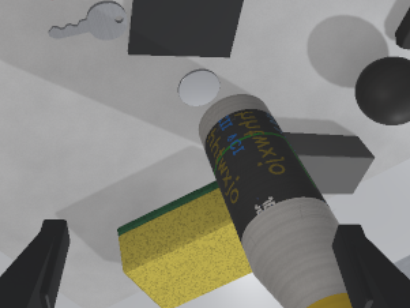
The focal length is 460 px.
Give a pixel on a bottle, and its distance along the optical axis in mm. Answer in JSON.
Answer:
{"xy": [281, 225], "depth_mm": 204}

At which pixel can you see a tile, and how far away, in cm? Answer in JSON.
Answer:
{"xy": [187, 0], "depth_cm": 21.9}

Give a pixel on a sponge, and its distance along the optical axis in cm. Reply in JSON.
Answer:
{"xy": [183, 248], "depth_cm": 29.5}

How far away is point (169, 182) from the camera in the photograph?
11.99 inches

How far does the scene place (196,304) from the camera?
41.7cm

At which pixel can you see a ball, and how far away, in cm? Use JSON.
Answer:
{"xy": [393, 90], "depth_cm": 25.4}

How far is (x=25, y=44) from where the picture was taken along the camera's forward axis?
0.708 feet

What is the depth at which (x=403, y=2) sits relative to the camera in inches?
10.14

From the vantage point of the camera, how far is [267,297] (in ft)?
1.442

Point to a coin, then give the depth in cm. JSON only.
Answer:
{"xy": [199, 87], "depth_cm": 25.8}

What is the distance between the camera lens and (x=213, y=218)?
0.968 ft

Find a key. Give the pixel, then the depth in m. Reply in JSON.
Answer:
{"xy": [97, 22], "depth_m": 0.215}
